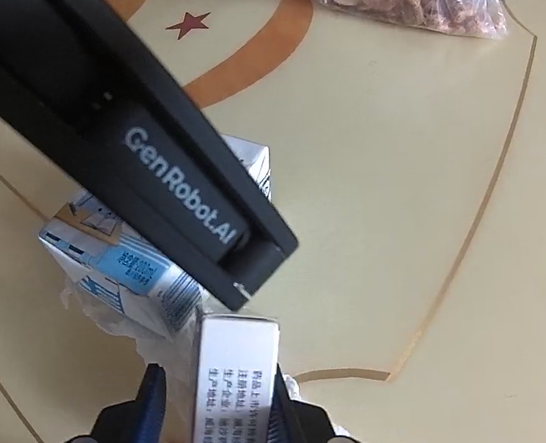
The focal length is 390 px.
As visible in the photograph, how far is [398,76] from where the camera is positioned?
8.79 inches

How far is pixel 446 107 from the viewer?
208 millimetres

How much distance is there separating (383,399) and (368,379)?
0.012 m

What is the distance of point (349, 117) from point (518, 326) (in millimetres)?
141

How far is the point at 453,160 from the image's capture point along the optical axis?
193mm

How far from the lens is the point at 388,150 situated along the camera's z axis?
0.659 ft

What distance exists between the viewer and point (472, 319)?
0.156m

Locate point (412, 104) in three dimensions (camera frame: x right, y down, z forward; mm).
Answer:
(83, -71, 212)

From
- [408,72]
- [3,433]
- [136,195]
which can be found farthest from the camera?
[408,72]

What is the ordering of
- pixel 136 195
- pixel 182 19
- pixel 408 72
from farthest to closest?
pixel 182 19 > pixel 408 72 > pixel 136 195

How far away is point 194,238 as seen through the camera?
0.068 metres

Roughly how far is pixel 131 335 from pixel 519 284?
18.3 centimetres

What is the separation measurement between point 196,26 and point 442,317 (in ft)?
0.875

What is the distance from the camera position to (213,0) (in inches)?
11.56

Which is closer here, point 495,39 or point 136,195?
point 136,195

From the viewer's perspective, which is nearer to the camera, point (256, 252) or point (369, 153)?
point (256, 252)

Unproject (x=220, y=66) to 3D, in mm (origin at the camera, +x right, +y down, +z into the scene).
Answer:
(-33, -108, 250)

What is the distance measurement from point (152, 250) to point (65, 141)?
7.9 cm

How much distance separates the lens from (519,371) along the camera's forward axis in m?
0.142

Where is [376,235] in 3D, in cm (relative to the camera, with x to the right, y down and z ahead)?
(5.0, 0.5, 18.1)

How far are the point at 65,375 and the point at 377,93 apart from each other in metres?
0.240

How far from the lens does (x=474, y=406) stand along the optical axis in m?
0.140

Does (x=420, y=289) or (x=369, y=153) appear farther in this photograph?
(x=369, y=153)
